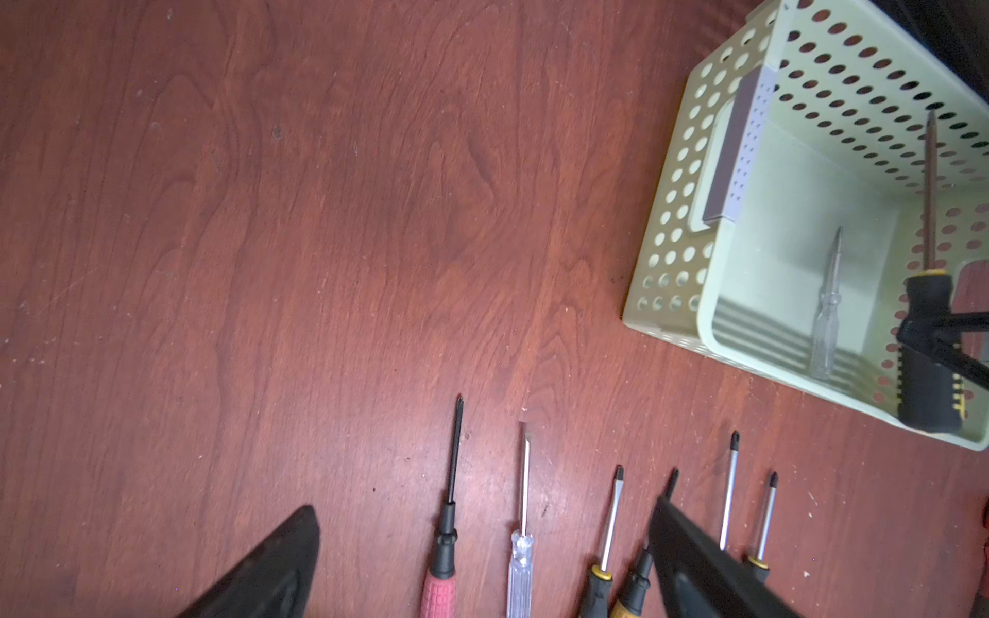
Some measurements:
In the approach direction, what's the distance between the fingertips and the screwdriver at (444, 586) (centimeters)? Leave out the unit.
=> 6.3
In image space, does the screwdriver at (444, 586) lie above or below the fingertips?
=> below
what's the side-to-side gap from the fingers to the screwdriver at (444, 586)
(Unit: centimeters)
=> left: 2.8
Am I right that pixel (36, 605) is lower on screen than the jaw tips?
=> yes
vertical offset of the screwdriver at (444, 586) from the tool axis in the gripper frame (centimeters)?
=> down: 16.1
